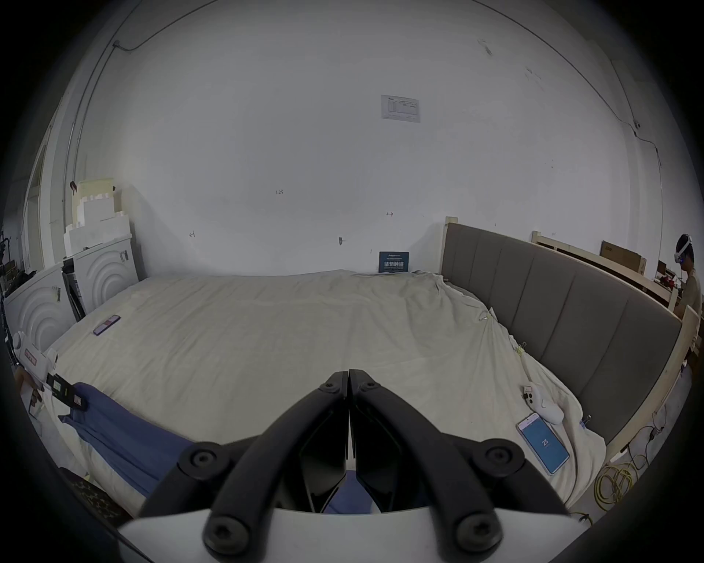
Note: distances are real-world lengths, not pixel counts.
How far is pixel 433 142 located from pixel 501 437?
1318 millimetres

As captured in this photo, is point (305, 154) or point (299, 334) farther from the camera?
point (305, 154)

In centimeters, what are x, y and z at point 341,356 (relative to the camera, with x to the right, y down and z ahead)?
(-2.8, 19.0, 51.4)

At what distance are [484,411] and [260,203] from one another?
1293mm

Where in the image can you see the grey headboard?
(552, 305)

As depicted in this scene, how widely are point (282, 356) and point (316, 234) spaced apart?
0.782 m

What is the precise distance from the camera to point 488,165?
100.1cm

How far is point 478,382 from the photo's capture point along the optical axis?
39.3 cm

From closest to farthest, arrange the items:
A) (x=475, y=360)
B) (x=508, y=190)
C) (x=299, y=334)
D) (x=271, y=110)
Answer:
(x=475, y=360), (x=299, y=334), (x=271, y=110), (x=508, y=190)

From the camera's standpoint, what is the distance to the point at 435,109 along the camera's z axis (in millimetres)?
882

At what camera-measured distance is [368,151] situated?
3.216ft

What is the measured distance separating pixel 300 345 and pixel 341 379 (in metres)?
0.489

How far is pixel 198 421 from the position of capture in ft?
0.934

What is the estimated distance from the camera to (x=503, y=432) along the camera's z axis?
0.265 metres

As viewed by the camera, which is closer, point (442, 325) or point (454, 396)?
point (454, 396)

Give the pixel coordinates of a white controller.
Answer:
(543,403)

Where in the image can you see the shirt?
[127, 431]

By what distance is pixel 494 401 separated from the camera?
337 millimetres

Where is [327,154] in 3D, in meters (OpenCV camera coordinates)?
(-0.136, -0.686, 0.977)

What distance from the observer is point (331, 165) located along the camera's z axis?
1.003 meters
